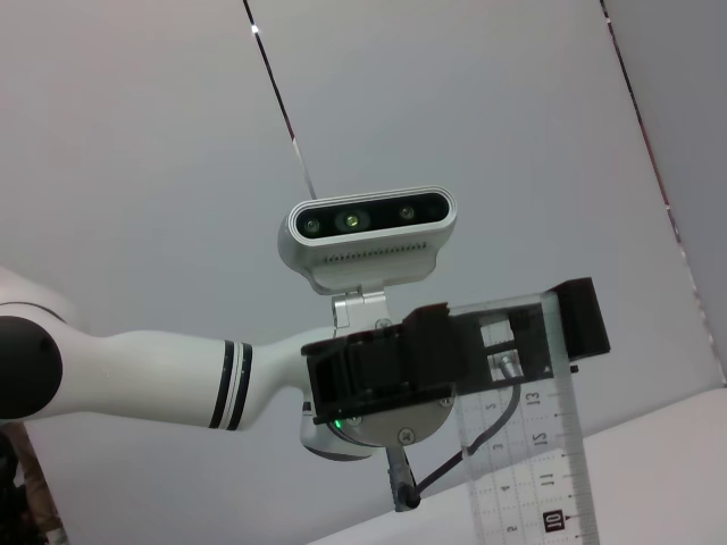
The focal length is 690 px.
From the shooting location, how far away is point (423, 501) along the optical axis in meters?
0.80

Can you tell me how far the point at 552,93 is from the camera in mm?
826

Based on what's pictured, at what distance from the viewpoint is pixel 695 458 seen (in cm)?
68.5

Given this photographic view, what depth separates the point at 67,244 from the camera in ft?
2.56

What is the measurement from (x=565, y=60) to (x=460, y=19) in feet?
0.44

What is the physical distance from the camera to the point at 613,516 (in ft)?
2.06

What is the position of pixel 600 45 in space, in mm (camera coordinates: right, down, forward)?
(273, -272, 827)

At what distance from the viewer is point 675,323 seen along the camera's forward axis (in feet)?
2.78

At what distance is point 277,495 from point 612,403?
0.42 meters

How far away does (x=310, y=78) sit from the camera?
0.81m

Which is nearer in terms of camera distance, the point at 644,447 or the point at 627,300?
the point at 644,447

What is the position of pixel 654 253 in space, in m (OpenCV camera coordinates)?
(0.344, -0.024, 0.841)

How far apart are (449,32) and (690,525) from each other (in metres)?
0.57

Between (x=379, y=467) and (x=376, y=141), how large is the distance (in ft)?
1.27

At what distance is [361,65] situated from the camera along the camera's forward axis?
2.657 ft

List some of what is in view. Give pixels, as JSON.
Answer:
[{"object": "ruler", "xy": [535, 454]}]

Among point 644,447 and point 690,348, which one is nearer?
point 644,447
